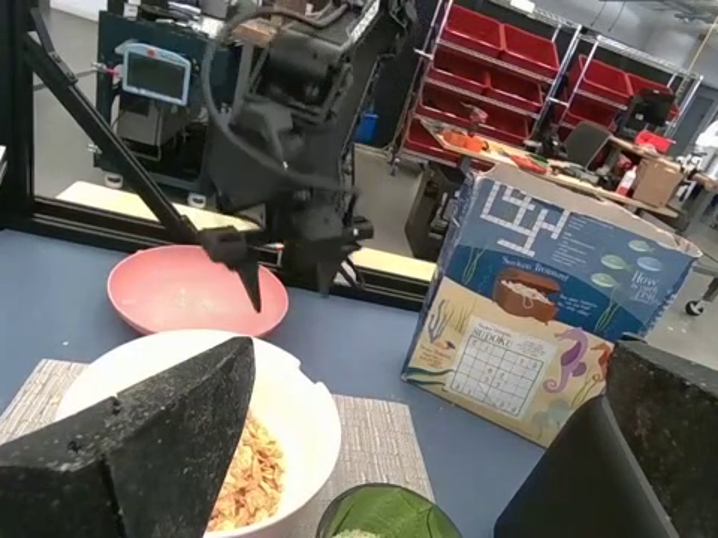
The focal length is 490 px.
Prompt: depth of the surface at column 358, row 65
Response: around 19.0 inches

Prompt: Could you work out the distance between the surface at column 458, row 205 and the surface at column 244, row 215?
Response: around 8.3 inches

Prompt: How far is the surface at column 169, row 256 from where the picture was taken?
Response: around 23.1 inches

